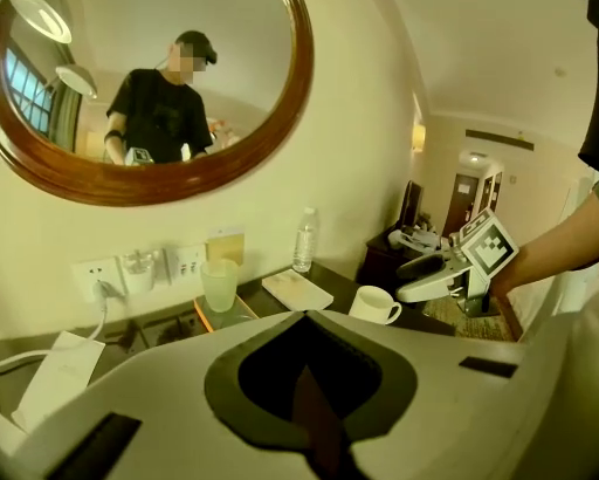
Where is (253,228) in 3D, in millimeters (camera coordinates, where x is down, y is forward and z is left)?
(-30, 479, 128)

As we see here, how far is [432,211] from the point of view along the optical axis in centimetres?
323.6

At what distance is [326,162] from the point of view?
2.049ft

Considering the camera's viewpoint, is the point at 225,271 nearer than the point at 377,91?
Yes

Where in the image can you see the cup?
(376, 304)

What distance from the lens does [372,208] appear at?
1.161 metres

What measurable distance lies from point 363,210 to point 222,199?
86.3cm

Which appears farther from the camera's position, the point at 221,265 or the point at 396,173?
the point at 396,173

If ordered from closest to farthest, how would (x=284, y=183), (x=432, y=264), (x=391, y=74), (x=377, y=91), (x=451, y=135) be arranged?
(x=432, y=264) < (x=284, y=183) < (x=377, y=91) < (x=391, y=74) < (x=451, y=135)

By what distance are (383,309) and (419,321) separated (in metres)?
0.200

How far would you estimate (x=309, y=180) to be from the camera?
58.3 centimetres

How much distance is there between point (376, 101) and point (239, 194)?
3.153 ft

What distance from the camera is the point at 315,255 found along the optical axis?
2.510 feet

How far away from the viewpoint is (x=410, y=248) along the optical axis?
1158mm

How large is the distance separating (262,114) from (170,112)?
0.214 meters

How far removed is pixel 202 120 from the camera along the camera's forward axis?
0.280 metres

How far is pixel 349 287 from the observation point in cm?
55.5

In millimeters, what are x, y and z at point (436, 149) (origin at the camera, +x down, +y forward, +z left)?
(-1825, 2804, -2855)
